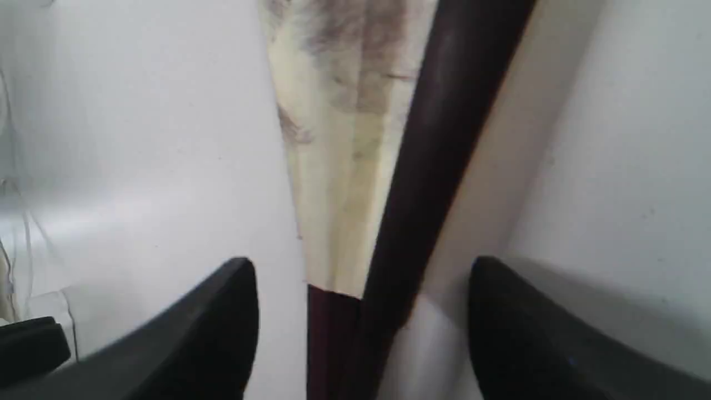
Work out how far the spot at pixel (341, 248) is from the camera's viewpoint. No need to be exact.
13 cm
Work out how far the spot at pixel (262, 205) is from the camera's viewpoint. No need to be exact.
20 cm
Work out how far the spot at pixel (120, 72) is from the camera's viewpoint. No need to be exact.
29 cm
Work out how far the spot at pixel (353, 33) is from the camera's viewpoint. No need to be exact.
12 cm
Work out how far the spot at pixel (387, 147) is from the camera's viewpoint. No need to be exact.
12 cm
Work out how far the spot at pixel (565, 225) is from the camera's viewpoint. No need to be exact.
11 cm
